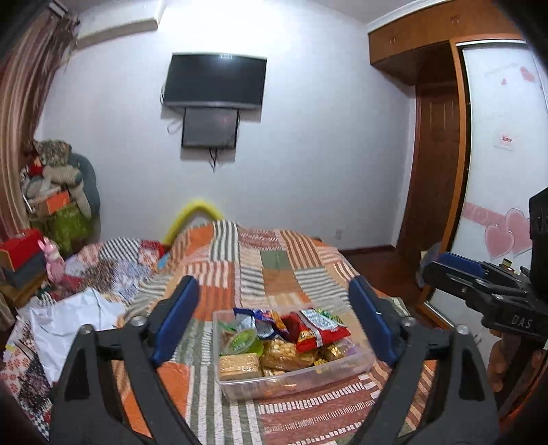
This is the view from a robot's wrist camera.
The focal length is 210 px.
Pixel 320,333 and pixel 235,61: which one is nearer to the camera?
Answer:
Pixel 320,333
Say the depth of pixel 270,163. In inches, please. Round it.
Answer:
62 inches
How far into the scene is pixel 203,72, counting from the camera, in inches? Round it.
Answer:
45 inches
